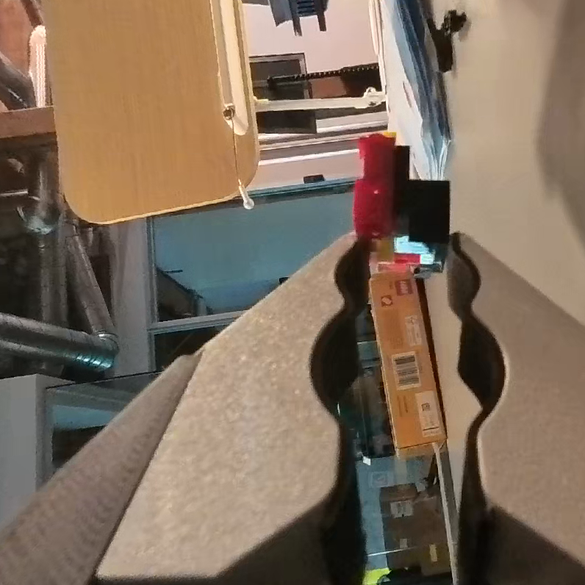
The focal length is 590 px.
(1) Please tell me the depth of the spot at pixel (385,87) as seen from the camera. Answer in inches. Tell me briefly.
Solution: It's about 21.3 in away.
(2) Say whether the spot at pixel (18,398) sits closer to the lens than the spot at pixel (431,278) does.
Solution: no
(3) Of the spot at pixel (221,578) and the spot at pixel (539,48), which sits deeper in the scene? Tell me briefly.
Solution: It would be the spot at pixel (539,48).
